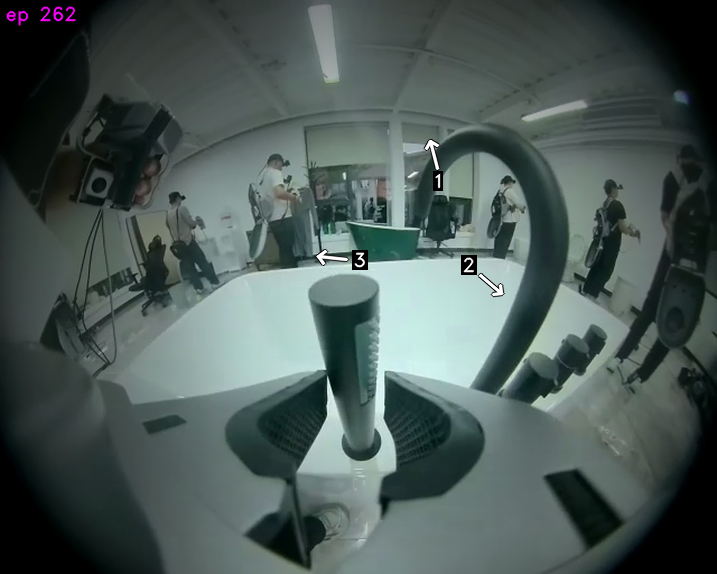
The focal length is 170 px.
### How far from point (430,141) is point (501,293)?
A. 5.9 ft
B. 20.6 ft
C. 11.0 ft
C

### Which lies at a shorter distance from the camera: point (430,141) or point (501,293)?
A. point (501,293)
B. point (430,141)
A

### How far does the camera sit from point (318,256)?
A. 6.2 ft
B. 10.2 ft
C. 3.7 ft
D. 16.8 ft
B

